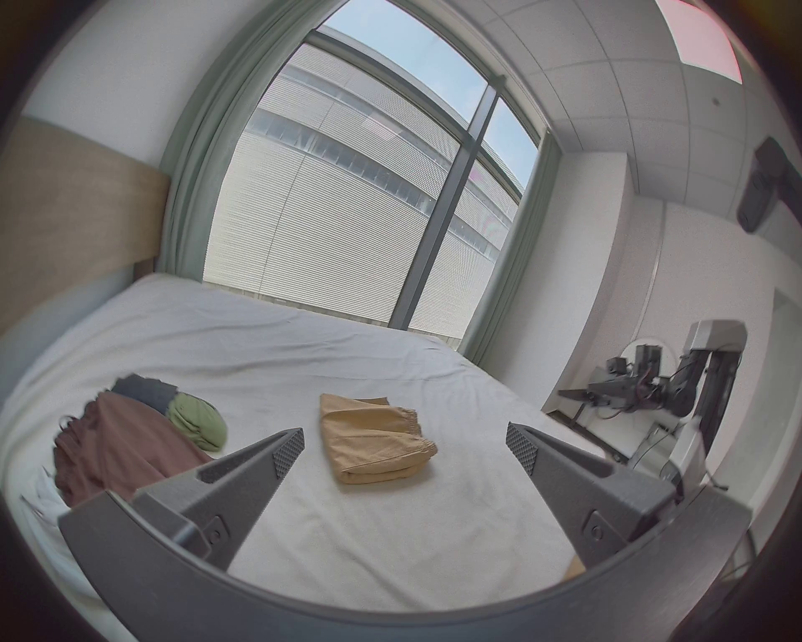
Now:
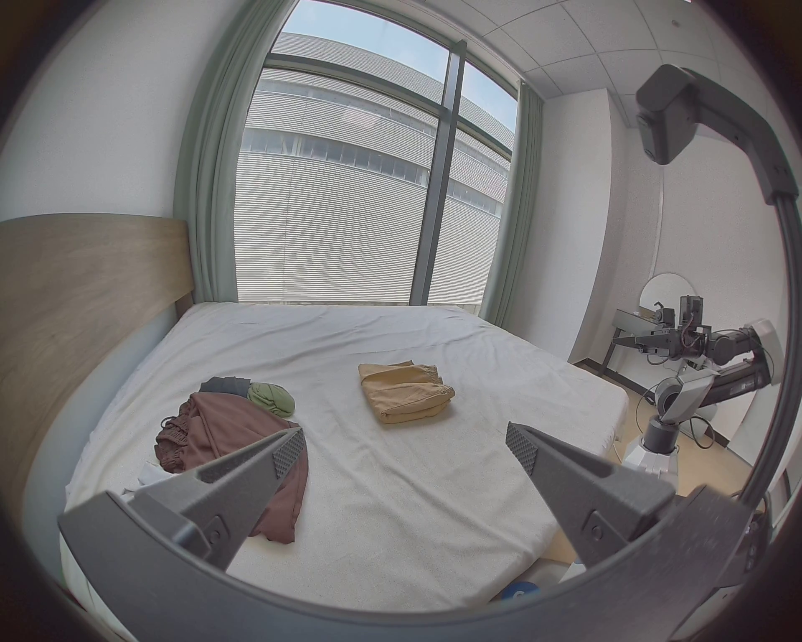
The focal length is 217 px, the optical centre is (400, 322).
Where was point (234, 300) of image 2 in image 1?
[198, 279]
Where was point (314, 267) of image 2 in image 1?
[294, 265]
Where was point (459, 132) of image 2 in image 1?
[476, 164]
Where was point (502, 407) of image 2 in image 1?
[487, 470]
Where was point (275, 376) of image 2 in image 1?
[212, 388]
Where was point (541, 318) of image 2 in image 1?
[519, 365]
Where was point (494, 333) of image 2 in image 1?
[475, 374]
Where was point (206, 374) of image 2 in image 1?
[131, 365]
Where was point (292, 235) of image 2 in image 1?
[279, 225]
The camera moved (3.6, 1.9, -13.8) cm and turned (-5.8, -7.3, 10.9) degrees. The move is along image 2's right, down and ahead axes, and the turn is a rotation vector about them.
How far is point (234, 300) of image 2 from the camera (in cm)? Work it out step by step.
In image 1: (198, 279)
Lens distortion: too large to triangulate
Estimated depth ≈ 111.5 cm
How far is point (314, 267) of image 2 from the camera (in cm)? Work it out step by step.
In image 1: (294, 265)
Lens distortion: too large to triangulate
Estimated depth ≈ 137.8 cm
